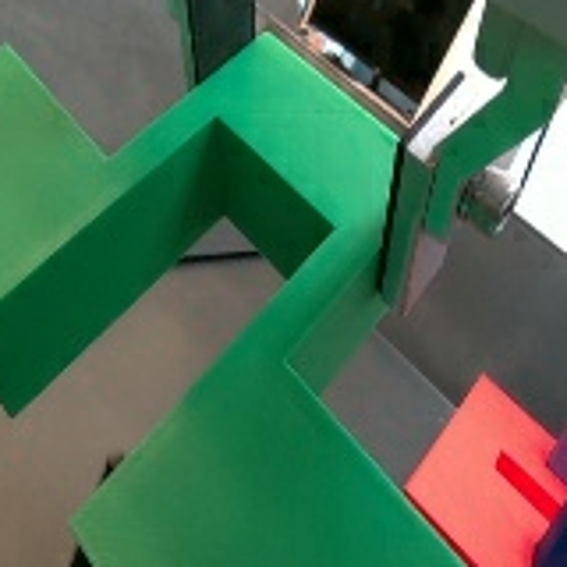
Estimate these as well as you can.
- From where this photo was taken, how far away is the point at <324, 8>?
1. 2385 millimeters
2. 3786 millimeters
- 1
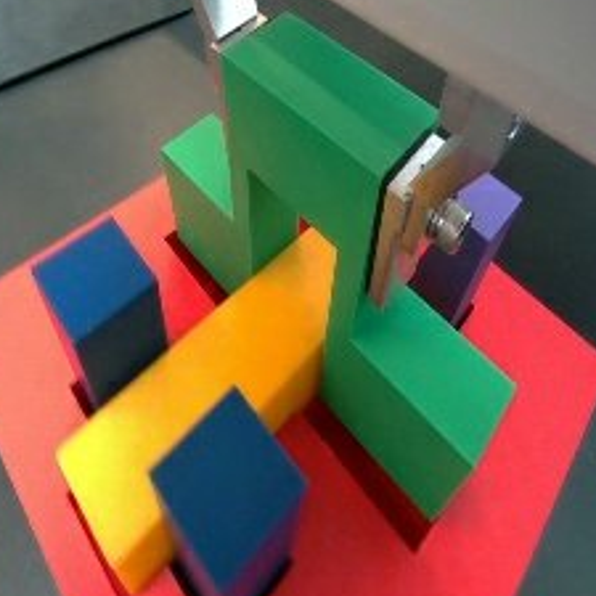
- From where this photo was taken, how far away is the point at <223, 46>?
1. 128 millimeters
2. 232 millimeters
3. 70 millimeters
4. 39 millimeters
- 1
